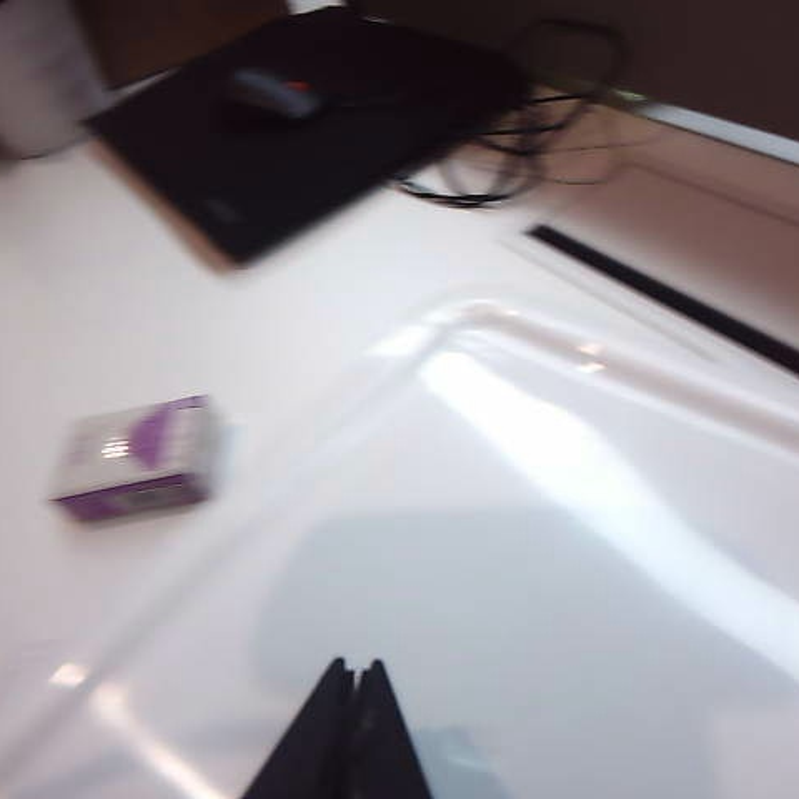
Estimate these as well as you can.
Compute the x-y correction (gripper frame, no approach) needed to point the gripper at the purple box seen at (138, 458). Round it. To center the purple box seen at (138, 458) on the tool axis, the gripper moves 14 cm to the left and 13 cm down.
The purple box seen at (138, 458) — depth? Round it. The purple box seen at (138, 458) appears at a camera distance of 37 cm.
